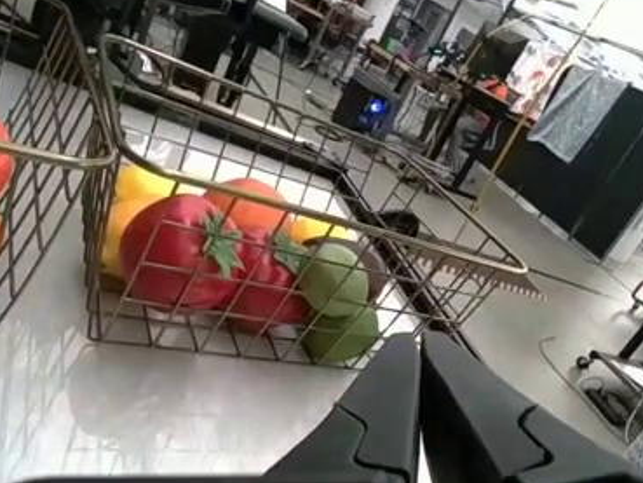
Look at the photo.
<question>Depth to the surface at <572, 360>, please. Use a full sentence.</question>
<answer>The z-distance from the camera to the surface at <572, 360> is 348.3 centimeters.</answer>
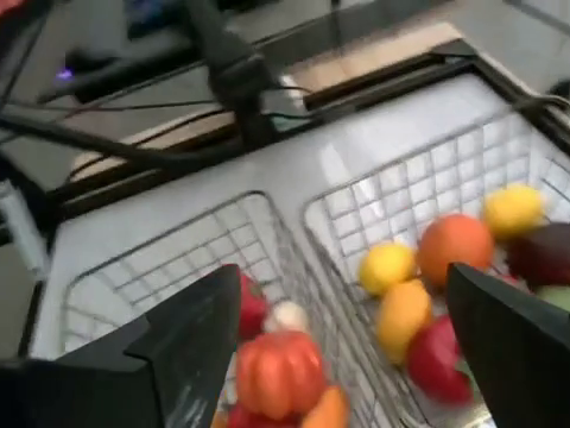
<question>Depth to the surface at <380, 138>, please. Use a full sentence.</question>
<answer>The z-distance from the camera to the surface at <380, 138> is 57.7 centimeters.</answer>
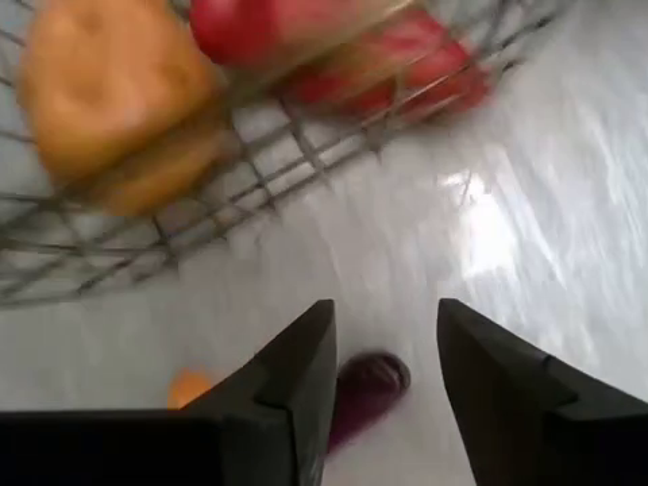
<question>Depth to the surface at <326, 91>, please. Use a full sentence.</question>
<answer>The z-distance from the camera to the surface at <326, 91> is 17.1 centimeters.</answer>
